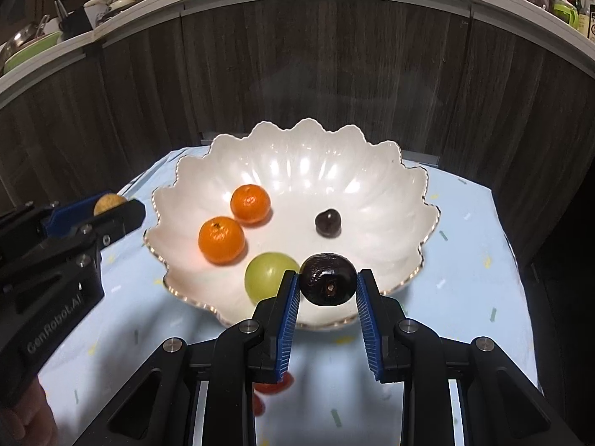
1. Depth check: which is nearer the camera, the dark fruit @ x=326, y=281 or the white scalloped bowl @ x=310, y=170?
dark fruit
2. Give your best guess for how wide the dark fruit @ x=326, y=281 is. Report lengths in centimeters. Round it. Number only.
3
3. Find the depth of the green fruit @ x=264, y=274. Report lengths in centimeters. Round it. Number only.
19
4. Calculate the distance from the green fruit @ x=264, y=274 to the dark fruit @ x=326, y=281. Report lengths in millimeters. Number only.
90
